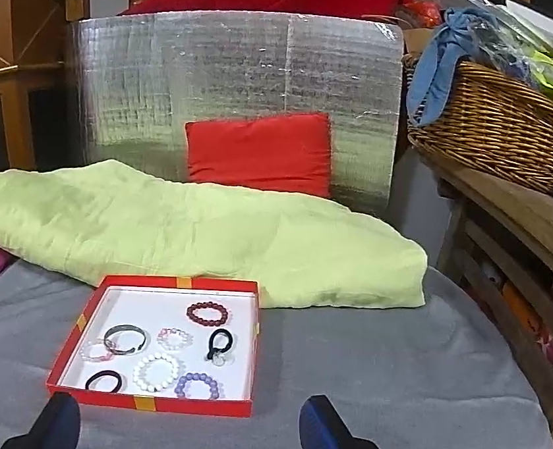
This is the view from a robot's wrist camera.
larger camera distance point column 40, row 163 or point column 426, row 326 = point column 40, row 163
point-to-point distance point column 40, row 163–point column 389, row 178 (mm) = 1061
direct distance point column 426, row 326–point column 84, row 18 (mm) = 1297
